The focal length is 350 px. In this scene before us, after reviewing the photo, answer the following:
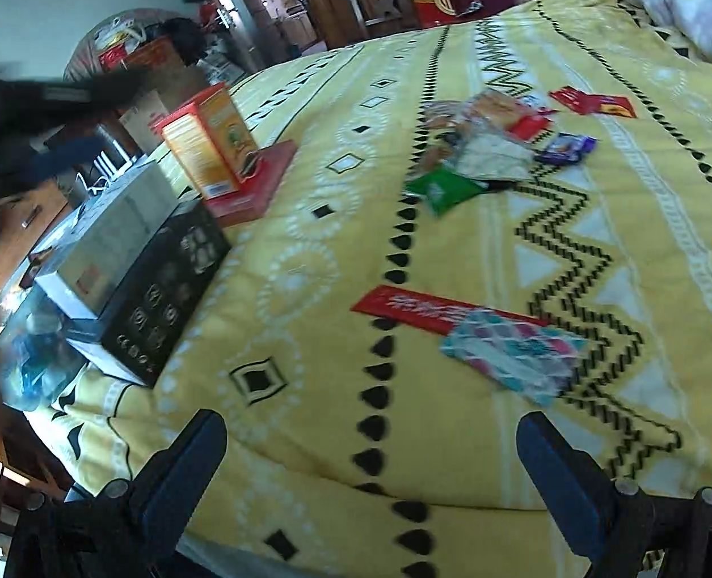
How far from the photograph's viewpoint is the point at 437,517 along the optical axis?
0.141 m

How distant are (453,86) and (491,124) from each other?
233 millimetres

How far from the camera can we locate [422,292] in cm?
24.4

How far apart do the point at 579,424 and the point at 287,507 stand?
167mm

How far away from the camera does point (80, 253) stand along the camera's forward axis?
223 millimetres

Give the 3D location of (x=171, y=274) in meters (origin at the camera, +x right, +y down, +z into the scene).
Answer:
(-0.178, -0.016, 0.303)

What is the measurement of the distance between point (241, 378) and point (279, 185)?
0.282 metres

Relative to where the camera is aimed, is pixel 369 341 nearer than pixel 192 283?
Yes

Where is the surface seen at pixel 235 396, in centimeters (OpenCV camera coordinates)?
(-8.8, 7.7, 23.4)

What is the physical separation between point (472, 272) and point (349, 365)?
4.30 inches

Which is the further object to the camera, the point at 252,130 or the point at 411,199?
the point at 252,130

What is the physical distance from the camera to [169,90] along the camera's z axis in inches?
55.49

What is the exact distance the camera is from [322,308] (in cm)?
26.6

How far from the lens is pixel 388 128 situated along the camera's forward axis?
17.74 inches

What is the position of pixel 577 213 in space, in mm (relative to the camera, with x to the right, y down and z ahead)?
(180, -66, 239)

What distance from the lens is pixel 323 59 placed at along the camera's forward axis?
96.8cm

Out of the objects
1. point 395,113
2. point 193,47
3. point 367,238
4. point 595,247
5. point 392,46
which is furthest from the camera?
point 193,47

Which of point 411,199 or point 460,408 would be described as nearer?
point 460,408

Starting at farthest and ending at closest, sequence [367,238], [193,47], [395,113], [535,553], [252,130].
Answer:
[193,47]
[252,130]
[395,113]
[367,238]
[535,553]

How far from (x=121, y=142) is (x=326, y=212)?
5.945 feet

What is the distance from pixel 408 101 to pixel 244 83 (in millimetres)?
958

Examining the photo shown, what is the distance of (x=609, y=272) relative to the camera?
19.3 centimetres

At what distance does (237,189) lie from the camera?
43.0cm
